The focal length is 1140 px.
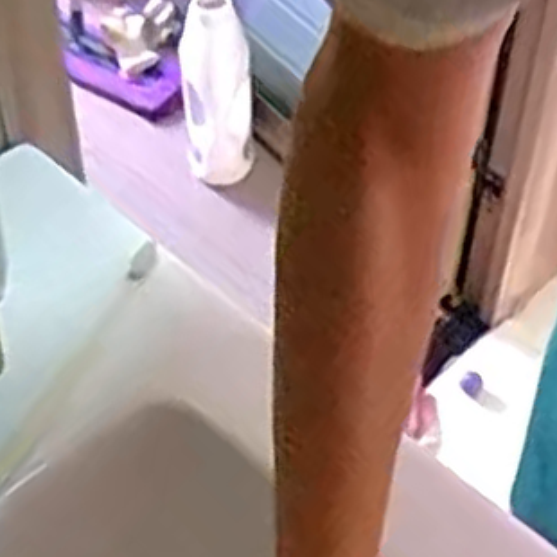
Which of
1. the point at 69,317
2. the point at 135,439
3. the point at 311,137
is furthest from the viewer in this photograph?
the point at 69,317

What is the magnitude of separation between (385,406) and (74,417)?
0.190 m

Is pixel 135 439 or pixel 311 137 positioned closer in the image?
pixel 311 137

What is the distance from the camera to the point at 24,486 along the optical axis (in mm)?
549

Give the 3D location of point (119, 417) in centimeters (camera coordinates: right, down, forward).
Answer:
(-8.0, 7.0, 58.0)

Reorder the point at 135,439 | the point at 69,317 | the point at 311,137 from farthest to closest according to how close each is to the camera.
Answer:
the point at 69,317 > the point at 135,439 > the point at 311,137

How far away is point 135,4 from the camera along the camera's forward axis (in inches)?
69.18

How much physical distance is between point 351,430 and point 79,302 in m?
0.398

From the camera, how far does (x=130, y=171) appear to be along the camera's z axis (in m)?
1.690

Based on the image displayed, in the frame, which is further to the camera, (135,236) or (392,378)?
(135,236)

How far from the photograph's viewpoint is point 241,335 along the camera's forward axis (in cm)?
62.0

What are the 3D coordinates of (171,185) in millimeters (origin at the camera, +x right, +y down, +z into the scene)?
(-162, -141, 1726)

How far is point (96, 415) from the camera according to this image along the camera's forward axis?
0.571m

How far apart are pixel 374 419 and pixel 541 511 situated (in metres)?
0.383

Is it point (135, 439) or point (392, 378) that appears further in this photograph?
point (135, 439)

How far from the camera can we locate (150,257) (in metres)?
0.619

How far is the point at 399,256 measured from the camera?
427 millimetres

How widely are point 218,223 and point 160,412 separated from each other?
3.796 ft

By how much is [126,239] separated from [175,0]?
1106 millimetres

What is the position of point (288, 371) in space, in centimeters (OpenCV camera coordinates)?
(0.4, 3.5, 43.8)

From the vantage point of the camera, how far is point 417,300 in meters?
0.438

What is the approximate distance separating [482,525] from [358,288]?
372 millimetres

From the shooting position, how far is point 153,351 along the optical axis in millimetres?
592
